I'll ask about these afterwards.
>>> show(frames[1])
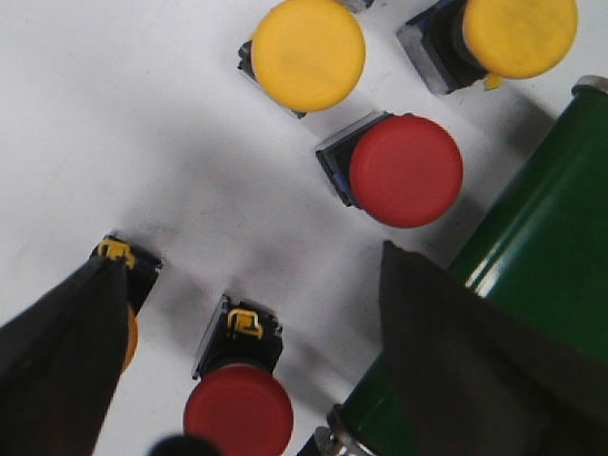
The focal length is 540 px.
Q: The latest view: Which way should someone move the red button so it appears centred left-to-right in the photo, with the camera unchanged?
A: left
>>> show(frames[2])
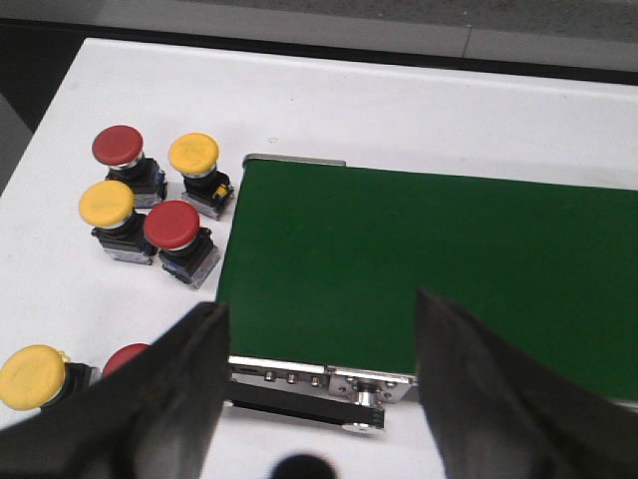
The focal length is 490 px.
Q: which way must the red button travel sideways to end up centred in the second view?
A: right
